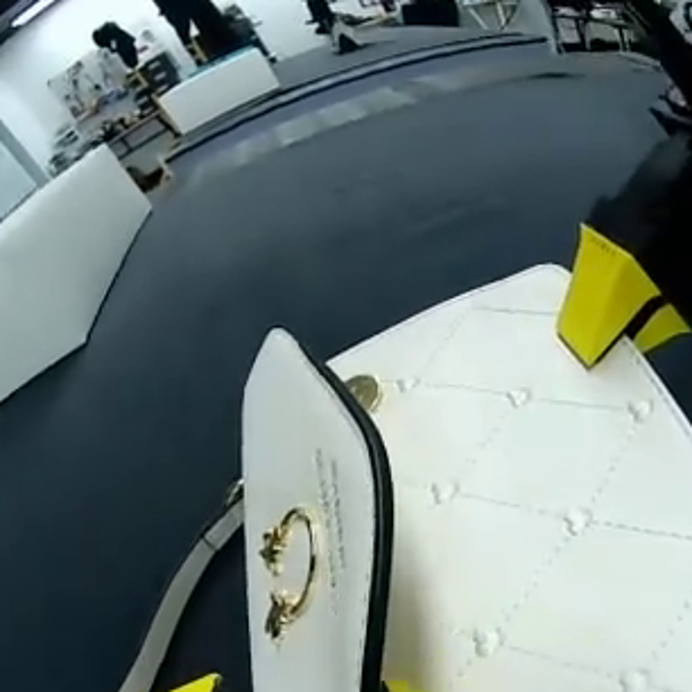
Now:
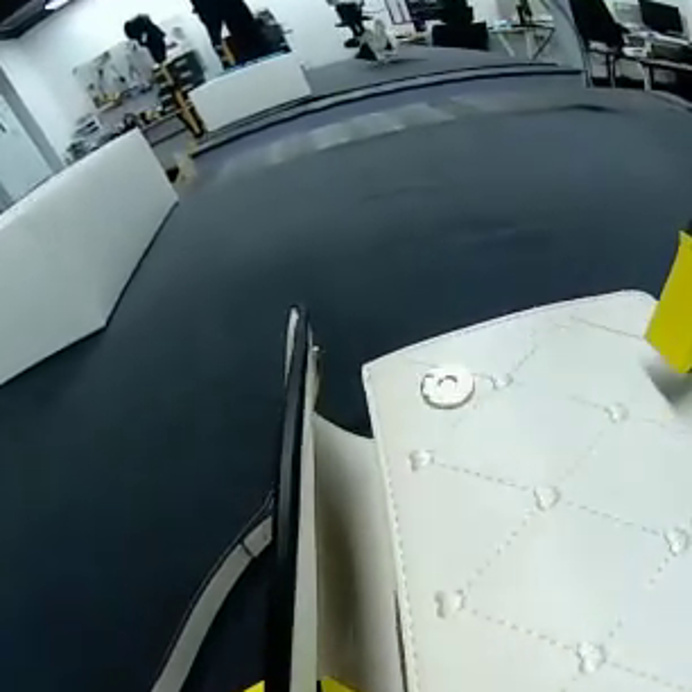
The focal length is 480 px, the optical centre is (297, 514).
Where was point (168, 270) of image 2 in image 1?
[145, 279]
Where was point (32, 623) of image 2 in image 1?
[35, 627]
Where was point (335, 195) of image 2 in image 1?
[301, 190]
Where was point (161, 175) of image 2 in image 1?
[132, 186]
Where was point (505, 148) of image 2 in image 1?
[466, 126]
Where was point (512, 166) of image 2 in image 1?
[472, 143]
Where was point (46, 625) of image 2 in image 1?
[47, 628]
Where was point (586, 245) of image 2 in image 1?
[544, 216]
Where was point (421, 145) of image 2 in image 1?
[385, 131]
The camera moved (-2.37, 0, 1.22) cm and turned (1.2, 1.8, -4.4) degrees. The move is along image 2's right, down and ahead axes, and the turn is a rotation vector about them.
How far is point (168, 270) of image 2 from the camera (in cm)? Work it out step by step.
In image 1: (145, 279)
Lens distortion: too large to triangulate
Depth ~ 44.8 cm
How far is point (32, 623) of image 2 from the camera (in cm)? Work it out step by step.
In image 1: (35, 627)
Lens distortion: too large to triangulate
Depth ~ 24.7 cm
